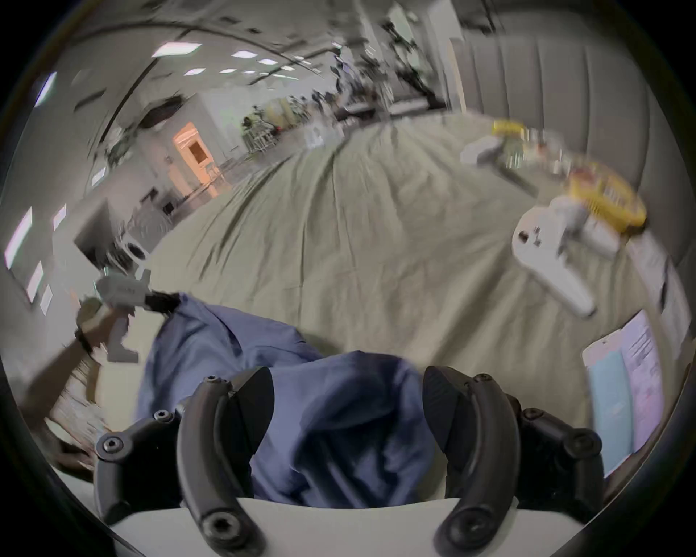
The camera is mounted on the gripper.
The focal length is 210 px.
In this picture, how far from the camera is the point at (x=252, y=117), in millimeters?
4466 mm

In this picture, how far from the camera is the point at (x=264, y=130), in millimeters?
4435 mm

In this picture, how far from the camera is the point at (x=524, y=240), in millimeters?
167 mm

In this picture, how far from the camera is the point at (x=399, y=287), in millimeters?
207 mm

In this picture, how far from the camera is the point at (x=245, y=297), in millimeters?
279 mm

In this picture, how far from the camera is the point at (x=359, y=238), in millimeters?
268 mm

